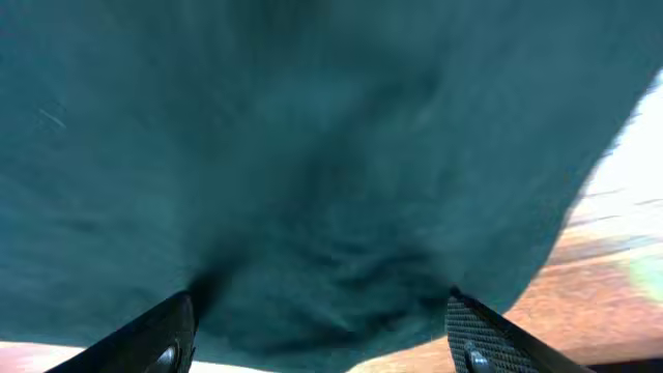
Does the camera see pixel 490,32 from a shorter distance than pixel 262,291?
Yes
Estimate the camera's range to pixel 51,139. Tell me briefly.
Approximately 7.7 cm.
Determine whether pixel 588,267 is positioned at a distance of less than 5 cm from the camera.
No
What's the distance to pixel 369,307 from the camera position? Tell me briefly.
Estimated at 11.5 cm.
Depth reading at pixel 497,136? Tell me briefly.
8.0 cm, roughly.
